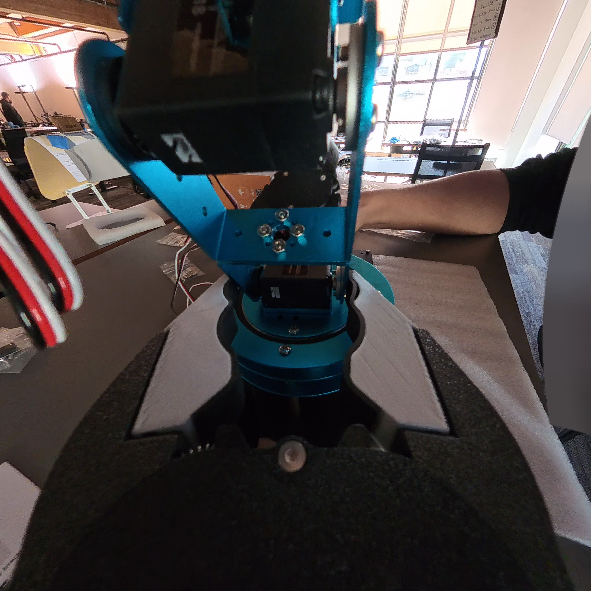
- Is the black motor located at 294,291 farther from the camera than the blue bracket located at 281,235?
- Yes
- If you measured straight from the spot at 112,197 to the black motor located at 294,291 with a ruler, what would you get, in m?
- About 4.622 meters
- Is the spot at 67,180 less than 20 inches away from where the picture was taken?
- No
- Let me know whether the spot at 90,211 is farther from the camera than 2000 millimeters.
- No
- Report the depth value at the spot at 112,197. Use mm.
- About 3629 millimeters
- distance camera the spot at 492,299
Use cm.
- About 28.2 centimeters
